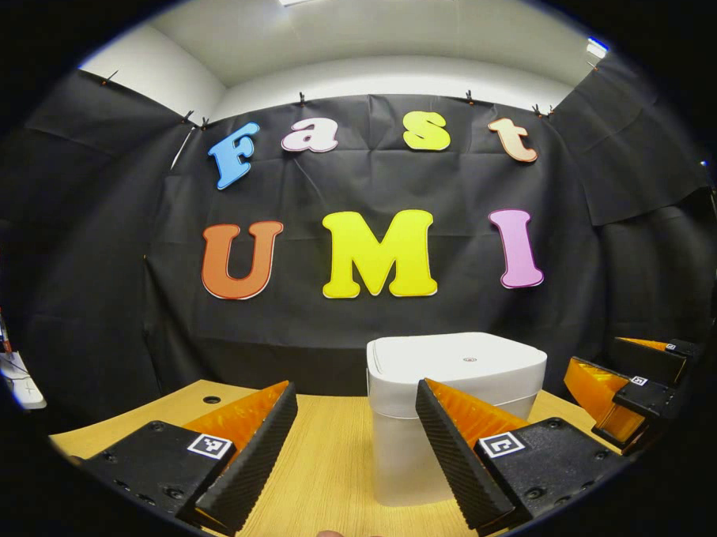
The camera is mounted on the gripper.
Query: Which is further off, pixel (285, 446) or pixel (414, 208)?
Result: Pixel (414, 208)
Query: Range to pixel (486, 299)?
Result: 27.3in
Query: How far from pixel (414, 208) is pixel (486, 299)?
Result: 15.4in
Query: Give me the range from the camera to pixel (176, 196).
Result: 29.2in
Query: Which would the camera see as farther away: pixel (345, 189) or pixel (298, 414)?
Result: Pixel (345, 189)
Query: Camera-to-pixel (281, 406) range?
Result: 4.3in
